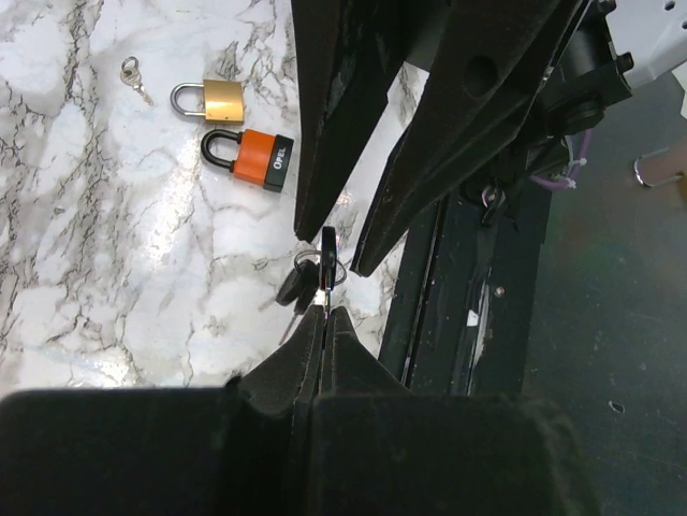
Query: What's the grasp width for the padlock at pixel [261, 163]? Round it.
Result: 4 cm.
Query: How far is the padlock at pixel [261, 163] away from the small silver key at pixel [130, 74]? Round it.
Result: 13 cm.
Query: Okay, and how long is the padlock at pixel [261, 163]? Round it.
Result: 7 cm.
